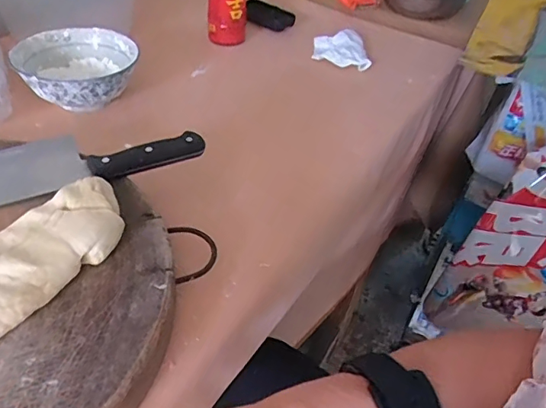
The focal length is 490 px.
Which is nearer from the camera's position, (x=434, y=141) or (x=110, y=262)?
(x=110, y=262)

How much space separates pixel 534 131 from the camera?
0.795 m

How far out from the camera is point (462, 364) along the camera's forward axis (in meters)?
0.289

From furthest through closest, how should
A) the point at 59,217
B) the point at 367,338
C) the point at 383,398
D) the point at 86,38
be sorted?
the point at 367,338
the point at 86,38
the point at 59,217
the point at 383,398

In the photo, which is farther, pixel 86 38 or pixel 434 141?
pixel 434 141

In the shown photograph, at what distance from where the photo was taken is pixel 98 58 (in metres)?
0.658

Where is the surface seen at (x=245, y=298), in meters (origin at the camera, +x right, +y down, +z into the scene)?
(-0.024, 0.084, 0.433)

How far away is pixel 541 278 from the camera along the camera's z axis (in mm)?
732

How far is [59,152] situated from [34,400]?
0.249m

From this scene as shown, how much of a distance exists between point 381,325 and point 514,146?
24.90 inches

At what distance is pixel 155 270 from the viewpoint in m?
0.383

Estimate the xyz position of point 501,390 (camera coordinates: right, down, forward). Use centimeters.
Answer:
(13.1, 10.8, 27.9)

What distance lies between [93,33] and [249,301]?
0.441m

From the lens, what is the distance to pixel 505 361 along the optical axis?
294 mm

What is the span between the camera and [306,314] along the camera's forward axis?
1019 millimetres

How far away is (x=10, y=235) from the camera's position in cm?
35.2

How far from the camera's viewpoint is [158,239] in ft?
1.344

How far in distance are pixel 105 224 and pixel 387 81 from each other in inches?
22.38

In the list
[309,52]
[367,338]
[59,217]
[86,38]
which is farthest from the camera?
[367,338]

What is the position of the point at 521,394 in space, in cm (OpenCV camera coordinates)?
(13.5, 10.4, 26.5)

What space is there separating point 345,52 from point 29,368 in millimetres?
645

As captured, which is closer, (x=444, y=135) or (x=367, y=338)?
(x=444, y=135)

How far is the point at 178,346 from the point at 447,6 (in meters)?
0.861
